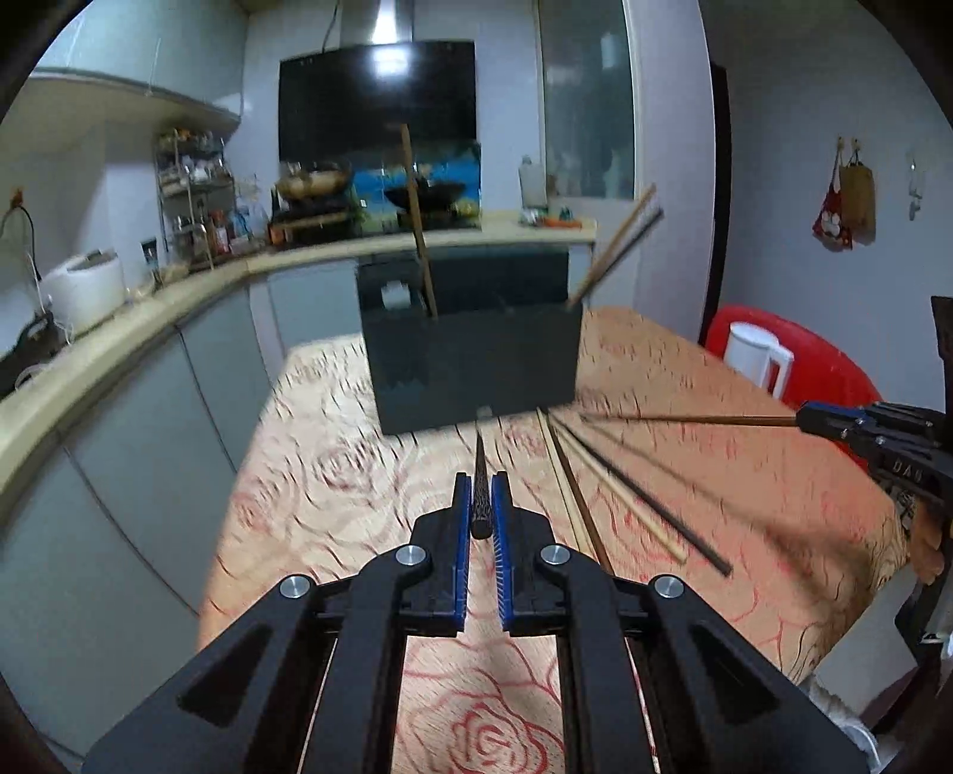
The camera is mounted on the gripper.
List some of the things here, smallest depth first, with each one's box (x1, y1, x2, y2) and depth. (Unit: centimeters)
- dark gray box: [357, 246, 582, 435]; 33.3 cm
- white pitcher: [724, 322, 794, 400]; 64.8 cm
- black wok: [384, 179, 466, 213]; 117.9 cm

